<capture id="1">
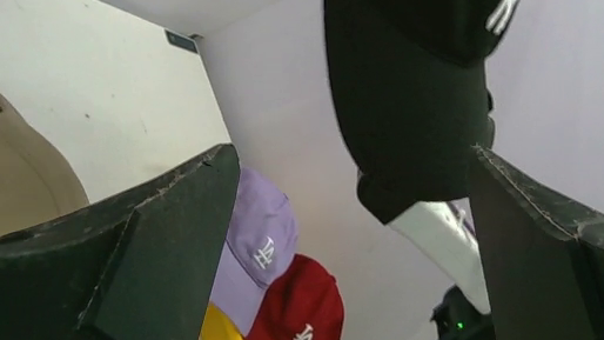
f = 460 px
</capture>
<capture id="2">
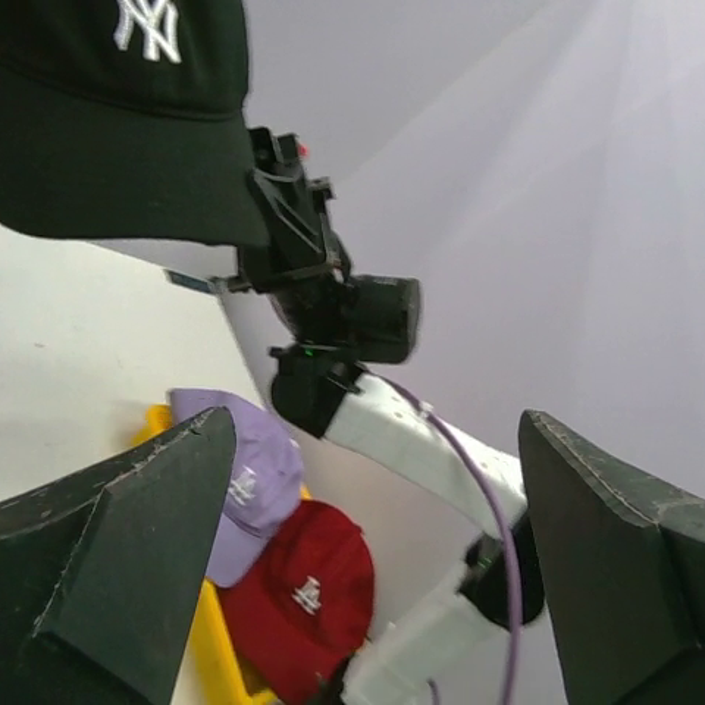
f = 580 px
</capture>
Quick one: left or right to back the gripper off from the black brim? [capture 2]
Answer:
Right.
